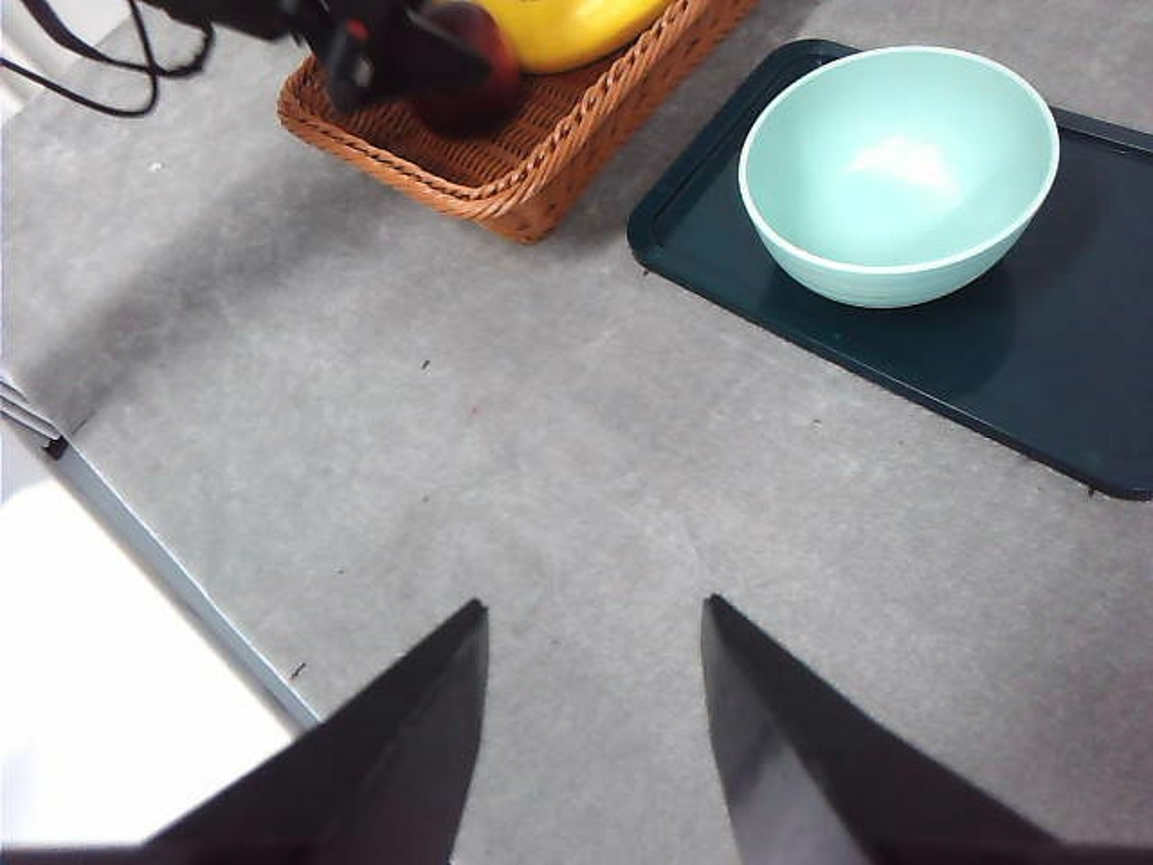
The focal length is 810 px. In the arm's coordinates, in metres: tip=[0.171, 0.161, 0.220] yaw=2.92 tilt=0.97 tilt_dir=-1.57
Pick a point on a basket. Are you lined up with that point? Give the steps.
Basket: pixel (514, 181)
Going straight down, the gripper lands at: (765, 806)
Offset right in the image ≈ -0.077 m
Offset up in the image ≈ 0.253 m
Image right, in the arm's axes = (cos(yaw), sin(yaw)) = (cos(2.92), sin(2.92)) = (-0.976, 0.220)
Image up, in the arm's axes = (-sin(yaw), cos(yaw)) = (-0.220, -0.976)
Move = offset right × image right + offset up × image up = -0.077 × (-0.976, 0.220) + 0.253 × (-0.220, -0.976) = (0.019, -0.264) m
New position = tip + move = (0.171, 0.161) + (0.019, -0.264) = (0.190, -0.103) m
Distance to move = √(0.019² + (-0.264)²) = 0.265 m
Lined up (within 0.02 m)? 0.265 ≥ 0.02, so no
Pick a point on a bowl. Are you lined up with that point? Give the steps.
Bowl: pixel (894, 172)
Going straight down, the gripper lands at: (765, 806)
Offset right in the image ≈ 0.091 m
Offset up in the image ≈ 0.262 m
Image right, in the arm's axes = (cos(yaw), sin(yaw)) = (cos(2.92), sin(2.92)) = (-0.976, 0.220)
Image up, in the arm's axes = (-sin(yaw), cos(yaw)) = (-0.220, -0.976)
Move = offset right × image right + offset up × image up = 0.091 × (-0.976, 0.220) + 0.262 × (-0.220, -0.976) = (-0.146, -0.236) m
New position = tip + move = (0.171, 0.161) + (-0.146, -0.236) = (0.025, -0.075) m
Distance to move = √((-0.146)² + (-0.236)²) = 0.278 m
Lined up (within 0.02 m)? 0.278 ≥ 0.02, so no
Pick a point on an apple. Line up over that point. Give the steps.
Apple: pixel (462, 112)
Going straight down, the gripper lands at: (765, 806)
Offset right in the image ≈ -0.121 m
Offset up in the image ≈ 0.347 m
Image right, in the arm's axes = (cos(yaw), sin(yaw)) = (cos(2.92), sin(2.92)) = (-0.976, 0.220)
Image up, in the arm's axes = (-sin(yaw), cos(yaw)) = (-0.220, -0.976)
Move = offset right × image right + offset up × image up = -0.121 × (-0.976, 0.220) + 0.347 × (-0.220, -0.976) = (0.042, -0.365) m
New position = tip + move = (0.171, 0.161) + (0.042, -0.365) = (0.213, -0.204) m
Distance to move = √(0.042² + (-0.365)²) = 0.367 m
Lined up to begin with (within 0.02 m)? 0.367 ≥ 0.02, so no
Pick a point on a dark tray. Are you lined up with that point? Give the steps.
Dark tray: pixel (1034, 355)
Going straight down, the gripper lands at: (765, 806)
Offset right in the image ≈ 0.127 m
Offset up in the image ≈ 0.162 m
Image right, in the arm's axes = (cos(yaw), sin(yaw)) = (cos(2.92), sin(2.92)) = (-0.976, 0.220)
Image up, in the arm's axes = (-sin(yaw), cos(yaw)) = (-0.220, -0.976)
Move = offset right × image right + offset up × image up = 0.127 × (-0.976, 0.220) + 0.162 × (-0.220, -0.976) = (-0.160, -0.130) m
New position = tip + move = (0.171, 0.161) + (-0.160, -0.130) = (0.011, 0.031) m
Distance to move = √((-0.160)² + (-0.130)²) = 0.206 m
Lined up (within 0.02 m)? 0.206 ≥ 0.02, so no
